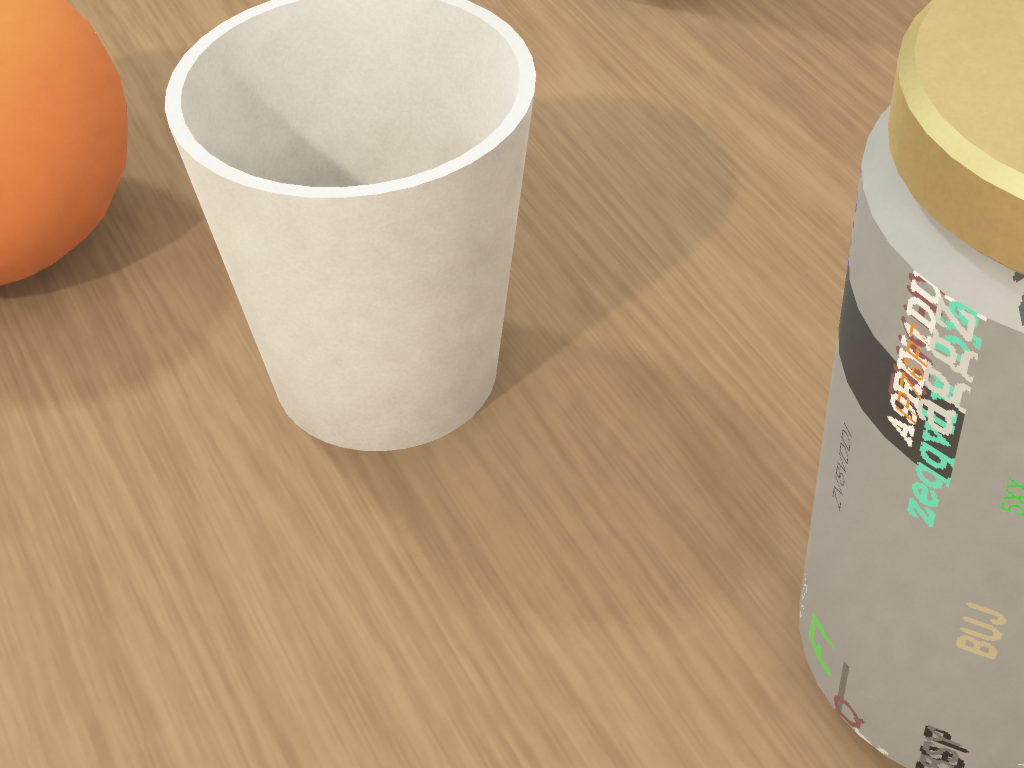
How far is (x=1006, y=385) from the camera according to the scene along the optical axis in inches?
8.78

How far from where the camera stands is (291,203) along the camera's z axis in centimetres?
29.8

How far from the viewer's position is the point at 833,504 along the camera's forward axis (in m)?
0.275

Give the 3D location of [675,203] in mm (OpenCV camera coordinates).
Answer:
(41, -45, 414)

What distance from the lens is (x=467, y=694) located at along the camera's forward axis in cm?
31.2

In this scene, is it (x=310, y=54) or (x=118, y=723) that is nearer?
(x=118, y=723)

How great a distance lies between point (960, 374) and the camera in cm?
22.8

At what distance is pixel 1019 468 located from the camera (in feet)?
0.759

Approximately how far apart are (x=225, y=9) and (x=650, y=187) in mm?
149

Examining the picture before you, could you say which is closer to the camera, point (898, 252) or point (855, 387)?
point (898, 252)

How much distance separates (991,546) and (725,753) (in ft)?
0.256

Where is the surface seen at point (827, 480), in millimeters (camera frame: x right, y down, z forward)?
(53, 16, 277)

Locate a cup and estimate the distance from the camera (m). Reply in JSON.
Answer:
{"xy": [372, 262], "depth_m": 0.309}

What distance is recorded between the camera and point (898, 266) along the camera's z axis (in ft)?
0.752

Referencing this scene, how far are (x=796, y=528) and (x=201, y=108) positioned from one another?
14.7cm

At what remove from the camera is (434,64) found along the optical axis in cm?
34.9

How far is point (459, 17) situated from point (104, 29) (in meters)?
0.179

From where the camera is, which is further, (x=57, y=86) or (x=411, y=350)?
(x=57, y=86)
